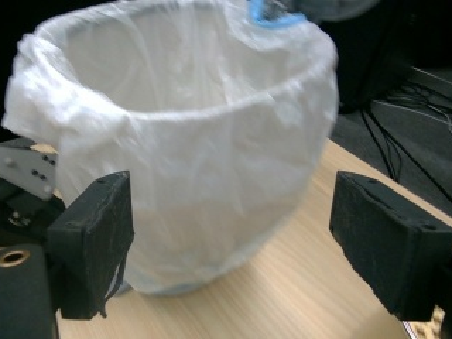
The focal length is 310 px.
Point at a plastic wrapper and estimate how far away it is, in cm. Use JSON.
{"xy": [181, 95], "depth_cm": 36.4}
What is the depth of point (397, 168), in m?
1.486
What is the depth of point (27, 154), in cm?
25.3
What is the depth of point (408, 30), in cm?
150.0
